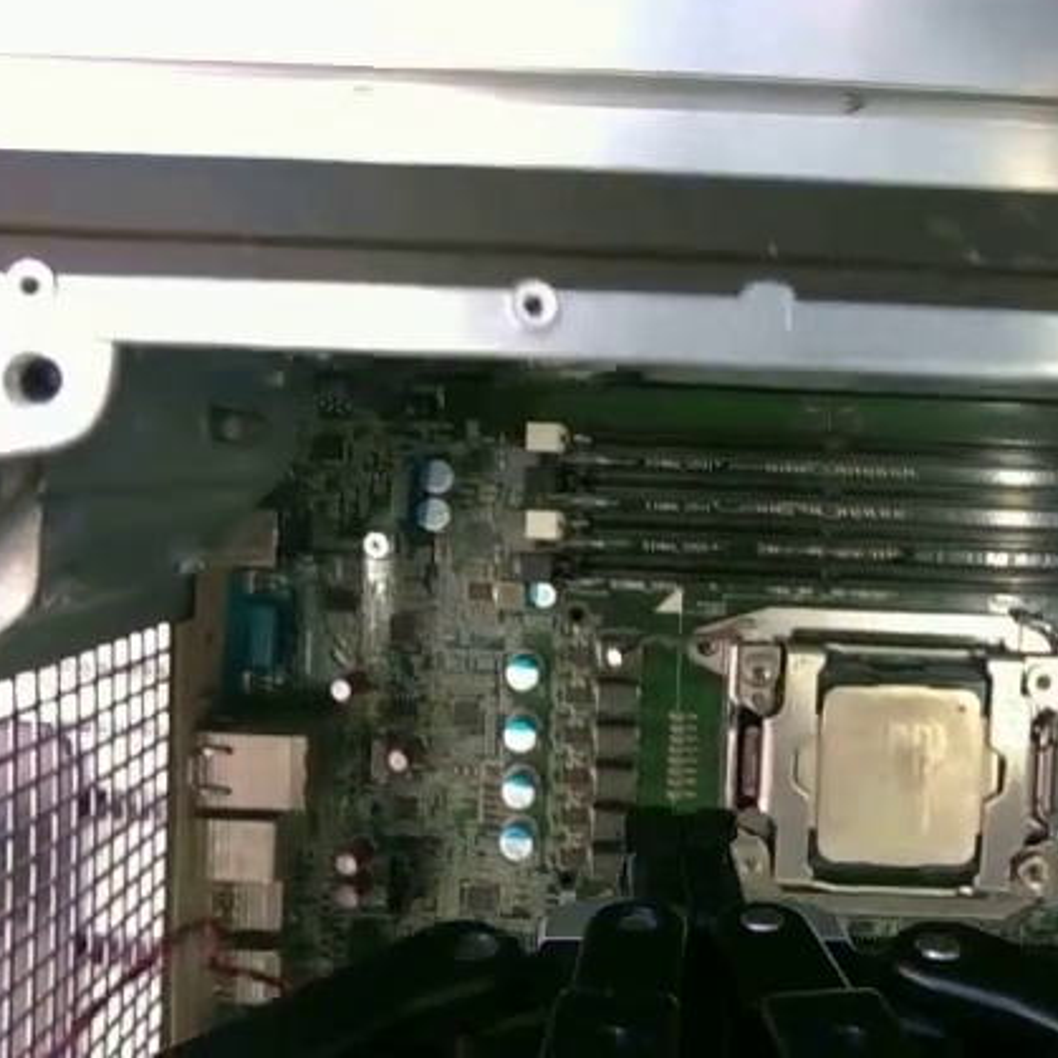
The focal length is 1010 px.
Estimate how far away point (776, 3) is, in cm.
27.1
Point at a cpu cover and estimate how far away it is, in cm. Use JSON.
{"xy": [766, 768], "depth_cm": 24.3}
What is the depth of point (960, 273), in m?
0.098
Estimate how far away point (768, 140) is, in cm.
27.5
